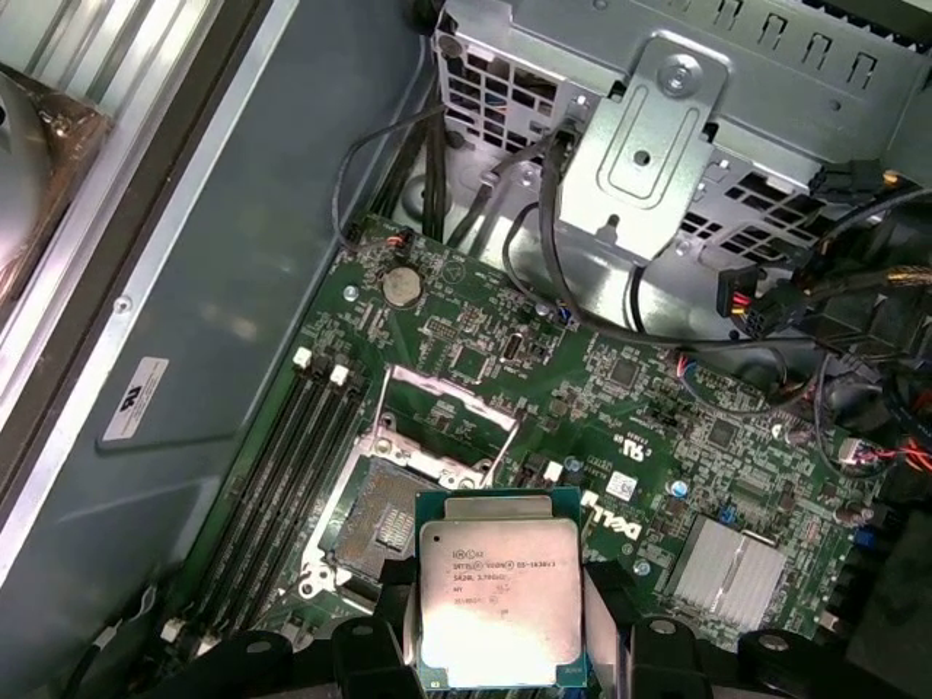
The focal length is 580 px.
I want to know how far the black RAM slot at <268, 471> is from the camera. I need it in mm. 296 mm
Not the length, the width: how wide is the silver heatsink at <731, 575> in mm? 48 mm
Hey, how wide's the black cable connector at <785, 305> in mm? 15 mm
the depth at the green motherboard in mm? 294 mm
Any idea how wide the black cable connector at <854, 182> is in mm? 16 mm
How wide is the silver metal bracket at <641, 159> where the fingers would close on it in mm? 48 mm
